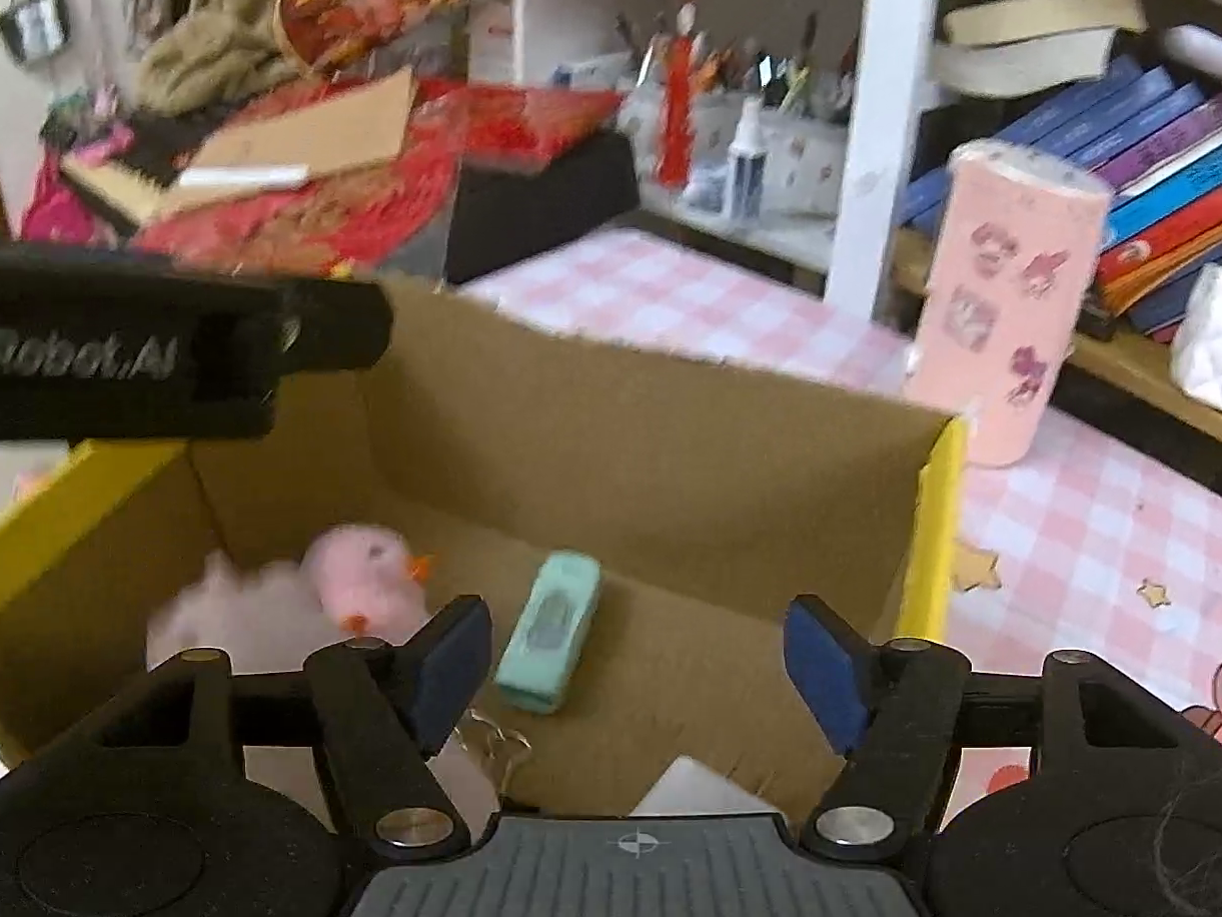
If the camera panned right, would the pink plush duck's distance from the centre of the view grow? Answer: yes
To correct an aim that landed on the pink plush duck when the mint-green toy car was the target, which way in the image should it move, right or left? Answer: right
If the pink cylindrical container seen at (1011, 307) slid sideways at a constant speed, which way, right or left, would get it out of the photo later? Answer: left
